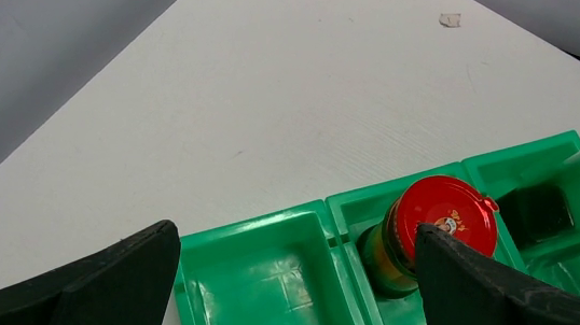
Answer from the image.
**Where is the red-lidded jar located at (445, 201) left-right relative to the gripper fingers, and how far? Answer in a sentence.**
The side offset from the fingertips to the red-lidded jar located at (445, 201) works out to 90 mm right.

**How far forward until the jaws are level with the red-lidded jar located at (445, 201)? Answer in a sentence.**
The approach depth from the fingertips to the red-lidded jar located at (445, 201) is about 78 mm.

